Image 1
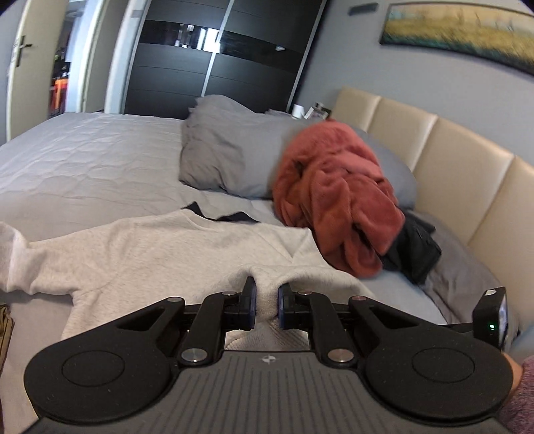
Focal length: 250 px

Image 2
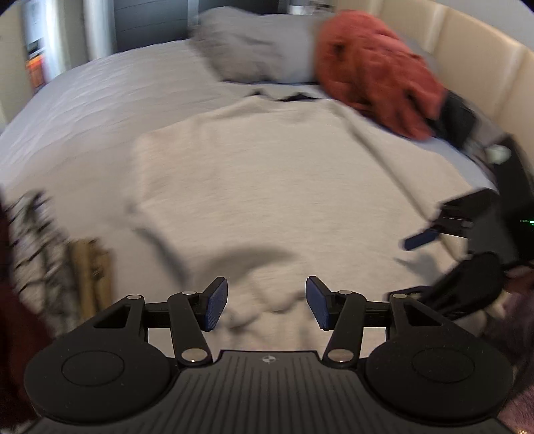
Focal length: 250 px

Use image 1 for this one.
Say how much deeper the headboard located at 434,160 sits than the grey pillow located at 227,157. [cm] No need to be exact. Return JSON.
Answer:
{"result_cm": 21}
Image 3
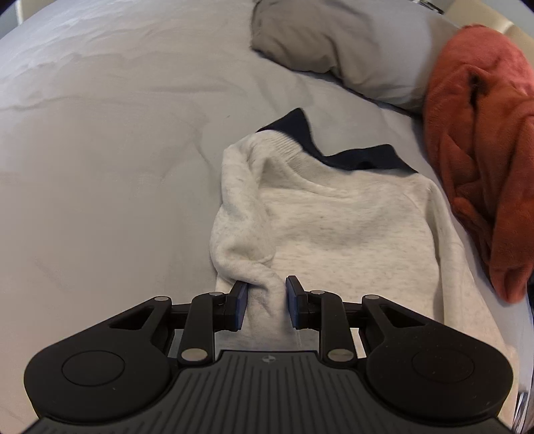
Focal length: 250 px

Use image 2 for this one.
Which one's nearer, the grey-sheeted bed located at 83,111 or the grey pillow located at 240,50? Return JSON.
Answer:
{"result": "grey-sheeted bed"}
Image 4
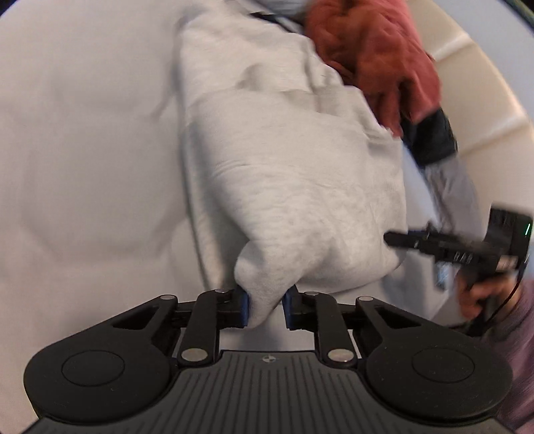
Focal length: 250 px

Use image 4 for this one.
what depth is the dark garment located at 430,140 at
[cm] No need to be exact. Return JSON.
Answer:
{"result_cm": 51}
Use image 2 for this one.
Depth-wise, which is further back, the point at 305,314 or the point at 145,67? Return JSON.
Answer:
{"result": "point at 145,67"}
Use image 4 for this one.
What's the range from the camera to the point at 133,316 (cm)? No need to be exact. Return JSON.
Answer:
{"result_cm": 8}
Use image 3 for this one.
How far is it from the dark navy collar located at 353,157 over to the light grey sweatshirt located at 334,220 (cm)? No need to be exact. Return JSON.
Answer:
{"result_cm": 7}
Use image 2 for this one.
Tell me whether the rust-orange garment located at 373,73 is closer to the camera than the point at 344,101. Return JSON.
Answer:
{"result": true}
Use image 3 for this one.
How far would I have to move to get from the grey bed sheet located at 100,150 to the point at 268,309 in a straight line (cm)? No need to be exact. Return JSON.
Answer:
{"result_cm": 20}
